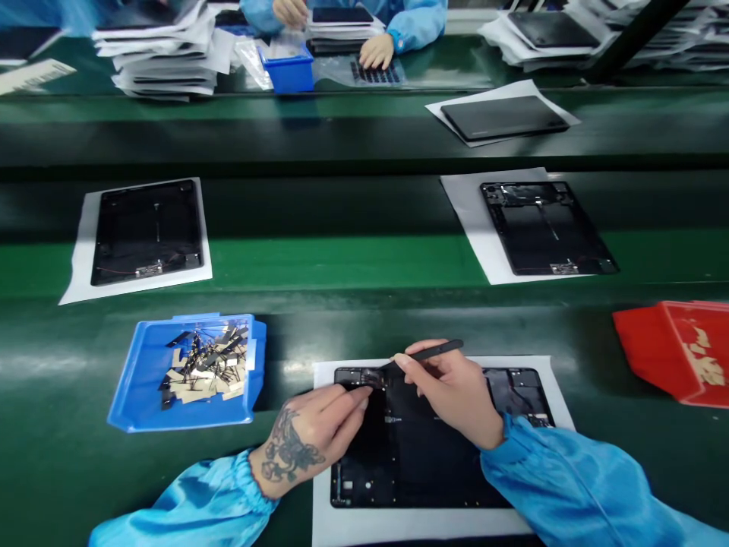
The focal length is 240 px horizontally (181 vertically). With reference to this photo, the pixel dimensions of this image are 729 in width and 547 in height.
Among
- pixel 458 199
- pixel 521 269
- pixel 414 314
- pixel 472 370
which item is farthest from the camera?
pixel 458 199

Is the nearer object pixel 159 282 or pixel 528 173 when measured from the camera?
pixel 159 282

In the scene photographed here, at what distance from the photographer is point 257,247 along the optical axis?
0.384m

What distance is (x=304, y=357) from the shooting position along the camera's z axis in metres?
0.299

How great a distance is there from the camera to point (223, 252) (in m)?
0.373

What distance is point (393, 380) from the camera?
28.8 cm

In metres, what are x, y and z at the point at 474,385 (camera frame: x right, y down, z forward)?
(0.101, 0.137, 0.232)

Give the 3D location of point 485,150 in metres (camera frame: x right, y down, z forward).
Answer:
(0.381, -0.518, 0.785)

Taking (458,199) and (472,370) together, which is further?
(458,199)

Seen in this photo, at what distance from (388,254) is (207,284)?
0.280 m

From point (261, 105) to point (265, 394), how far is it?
0.826 metres

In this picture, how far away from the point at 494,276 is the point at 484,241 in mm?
80

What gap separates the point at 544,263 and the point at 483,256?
9.2 centimetres

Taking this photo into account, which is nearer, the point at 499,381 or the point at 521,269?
the point at 499,381

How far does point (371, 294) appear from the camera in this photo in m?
0.343

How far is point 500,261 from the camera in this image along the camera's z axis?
38.9cm

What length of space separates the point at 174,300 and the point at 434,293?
14.51 inches

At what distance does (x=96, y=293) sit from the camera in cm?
32.7

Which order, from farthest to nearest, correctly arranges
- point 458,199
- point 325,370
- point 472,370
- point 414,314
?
point 458,199 → point 414,314 → point 325,370 → point 472,370

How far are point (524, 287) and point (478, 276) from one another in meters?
0.065

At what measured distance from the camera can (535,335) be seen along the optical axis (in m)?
0.333

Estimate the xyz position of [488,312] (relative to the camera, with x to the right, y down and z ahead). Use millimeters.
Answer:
(168, 71, 342)

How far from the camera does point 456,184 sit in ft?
1.474
